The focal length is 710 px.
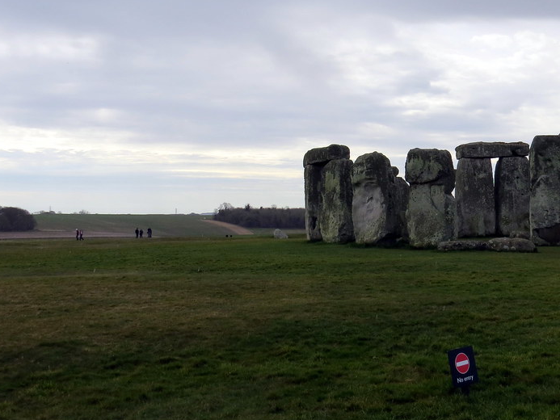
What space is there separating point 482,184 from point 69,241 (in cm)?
2016

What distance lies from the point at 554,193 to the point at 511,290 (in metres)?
10.5

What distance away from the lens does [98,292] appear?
44.4ft

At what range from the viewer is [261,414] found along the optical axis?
7024mm

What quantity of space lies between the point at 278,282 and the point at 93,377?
20.5 feet

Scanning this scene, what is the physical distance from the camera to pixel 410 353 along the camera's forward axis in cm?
856

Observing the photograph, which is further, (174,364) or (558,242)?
(558,242)

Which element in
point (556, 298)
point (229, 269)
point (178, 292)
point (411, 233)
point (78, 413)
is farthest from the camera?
point (411, 233)

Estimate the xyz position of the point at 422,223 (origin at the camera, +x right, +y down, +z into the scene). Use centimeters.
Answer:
(421, 40, 2076)

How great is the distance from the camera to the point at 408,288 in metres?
12.7

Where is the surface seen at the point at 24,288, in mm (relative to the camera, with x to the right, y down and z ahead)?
(-4990, 1532, 14349)

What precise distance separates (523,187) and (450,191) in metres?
7.03

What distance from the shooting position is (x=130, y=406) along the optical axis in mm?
7537

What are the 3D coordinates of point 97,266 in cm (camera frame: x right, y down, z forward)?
(-474, 147, 1889)

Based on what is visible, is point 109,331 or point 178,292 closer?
point 109,331

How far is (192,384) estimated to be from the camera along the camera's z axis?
8027mm

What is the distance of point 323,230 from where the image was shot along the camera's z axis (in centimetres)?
2564

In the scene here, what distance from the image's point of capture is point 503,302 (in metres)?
10.9

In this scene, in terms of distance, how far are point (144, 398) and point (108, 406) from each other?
1.24 ft

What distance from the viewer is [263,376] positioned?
816 centimetres

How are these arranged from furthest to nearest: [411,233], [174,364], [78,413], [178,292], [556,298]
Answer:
[411,233], [178,292], [556,298], [174,364], [78,413]

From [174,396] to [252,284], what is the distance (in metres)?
6.43

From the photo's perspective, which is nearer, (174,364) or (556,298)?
(174,364)
